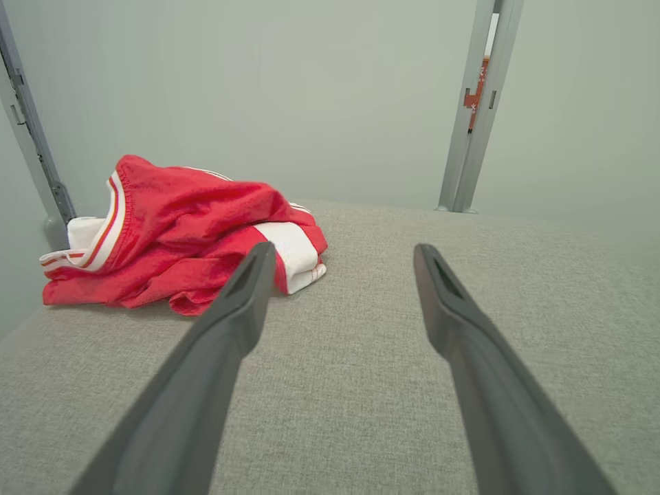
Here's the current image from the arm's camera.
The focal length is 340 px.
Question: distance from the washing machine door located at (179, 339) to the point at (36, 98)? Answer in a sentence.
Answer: The camera can't see the washing machine door from here.

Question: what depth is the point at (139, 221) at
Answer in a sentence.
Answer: The point at (139, 221) is at a depth of 29.0 cm.

